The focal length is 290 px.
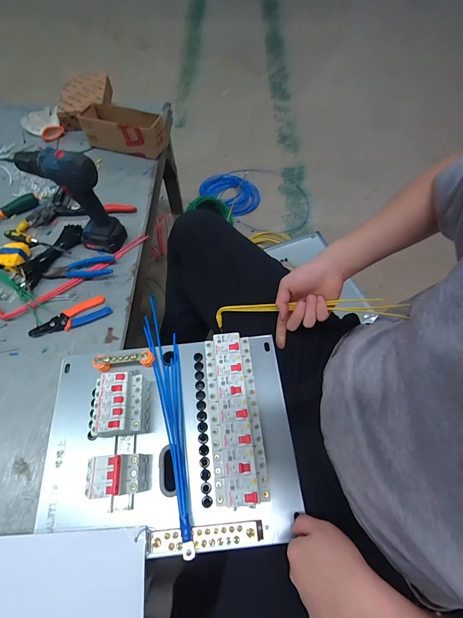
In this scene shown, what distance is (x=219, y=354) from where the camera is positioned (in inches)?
18.40

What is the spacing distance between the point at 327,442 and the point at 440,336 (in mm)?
207

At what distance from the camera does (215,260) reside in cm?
64.6

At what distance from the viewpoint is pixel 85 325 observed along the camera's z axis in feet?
1.935

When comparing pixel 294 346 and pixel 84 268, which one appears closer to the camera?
pixel 294 346

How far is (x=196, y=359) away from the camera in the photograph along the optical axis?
53.6 centimetres

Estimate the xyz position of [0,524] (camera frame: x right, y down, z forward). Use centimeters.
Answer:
(-35.9, 33.6, 41.8)

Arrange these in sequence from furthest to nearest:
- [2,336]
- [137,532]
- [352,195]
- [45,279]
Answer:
1. [352,195]
2. [45,279]
3. [2,336]
4. [137,532]

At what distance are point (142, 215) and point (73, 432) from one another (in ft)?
1.828

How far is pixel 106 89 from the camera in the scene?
42.25 inches

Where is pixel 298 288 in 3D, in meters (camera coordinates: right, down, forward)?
(0.113, -0.033, 0.491)

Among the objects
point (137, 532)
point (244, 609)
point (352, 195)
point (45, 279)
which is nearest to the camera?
point (137, 532)

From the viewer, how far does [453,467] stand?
0.255 metres

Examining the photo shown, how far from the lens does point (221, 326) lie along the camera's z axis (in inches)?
23.48

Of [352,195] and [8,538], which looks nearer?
[8,538]

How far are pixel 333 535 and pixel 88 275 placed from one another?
0.650m

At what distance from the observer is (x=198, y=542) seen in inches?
15.04

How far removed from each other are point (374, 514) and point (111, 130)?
3.516 ft

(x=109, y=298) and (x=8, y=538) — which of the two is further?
(x=109, y=298)

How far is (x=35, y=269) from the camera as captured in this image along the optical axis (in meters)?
0.660

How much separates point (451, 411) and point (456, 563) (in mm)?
129

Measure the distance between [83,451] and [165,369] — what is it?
18.9 centimetres

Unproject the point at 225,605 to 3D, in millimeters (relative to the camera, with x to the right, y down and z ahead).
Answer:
(-10, 500, 455)
